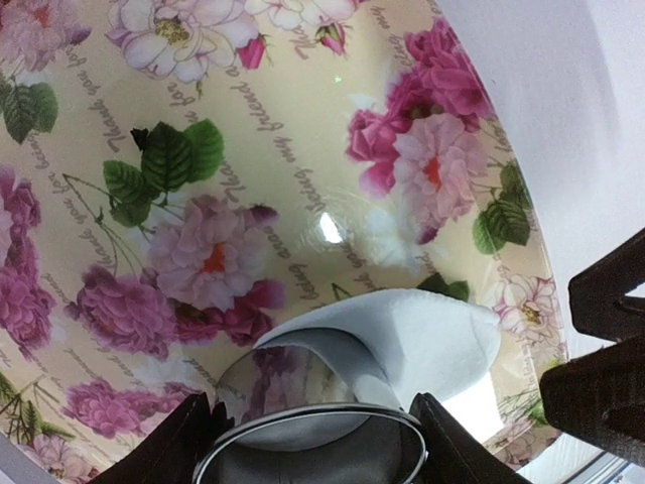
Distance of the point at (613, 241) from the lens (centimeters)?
Looks like 11.5 cm.
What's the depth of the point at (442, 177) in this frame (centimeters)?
I'd estimate 9.5 cm.
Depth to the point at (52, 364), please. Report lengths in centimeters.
Close to 9.5 cm.
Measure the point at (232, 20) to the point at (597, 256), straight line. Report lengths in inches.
6.5 in
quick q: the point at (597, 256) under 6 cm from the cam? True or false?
false
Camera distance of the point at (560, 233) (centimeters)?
The depth is 10.8 cm.
